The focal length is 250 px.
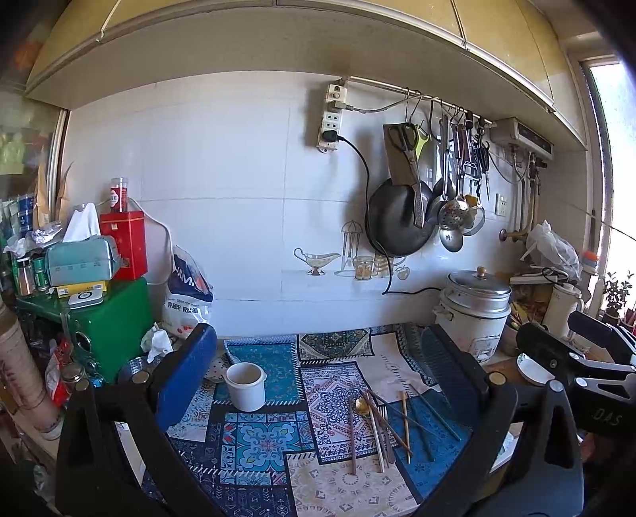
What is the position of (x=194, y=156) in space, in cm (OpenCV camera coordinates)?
(-34.4, -27.6, 57.2)

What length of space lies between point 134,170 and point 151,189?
0.094 metres

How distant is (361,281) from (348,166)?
342 millimetres

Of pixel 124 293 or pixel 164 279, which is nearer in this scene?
pixel 124 293

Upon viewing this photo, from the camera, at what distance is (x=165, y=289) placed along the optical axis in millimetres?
627

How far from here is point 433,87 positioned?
521mm

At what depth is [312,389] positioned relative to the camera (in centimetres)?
56.6

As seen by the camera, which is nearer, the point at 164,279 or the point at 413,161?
the point at 413,161

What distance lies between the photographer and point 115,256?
0.457 meters

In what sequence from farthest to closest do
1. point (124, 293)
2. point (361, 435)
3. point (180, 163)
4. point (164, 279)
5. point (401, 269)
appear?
1. point (401, 269)
2. point (164, 279)
3. point (180, 163)
4. point (124, 293)
5. point (361, 435)

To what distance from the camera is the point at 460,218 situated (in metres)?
0.657

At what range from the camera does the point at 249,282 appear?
0.679 metres

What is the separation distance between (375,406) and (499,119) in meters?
0.995

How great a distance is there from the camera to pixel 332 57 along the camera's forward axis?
461 millimetres

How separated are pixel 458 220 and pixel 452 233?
0.144ft

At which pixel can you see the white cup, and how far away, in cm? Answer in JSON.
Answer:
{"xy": [245, 386], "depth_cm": 44.5}

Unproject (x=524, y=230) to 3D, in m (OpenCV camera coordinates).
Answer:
(0.844, -0.108, 0.735)

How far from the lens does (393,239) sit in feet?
2.118
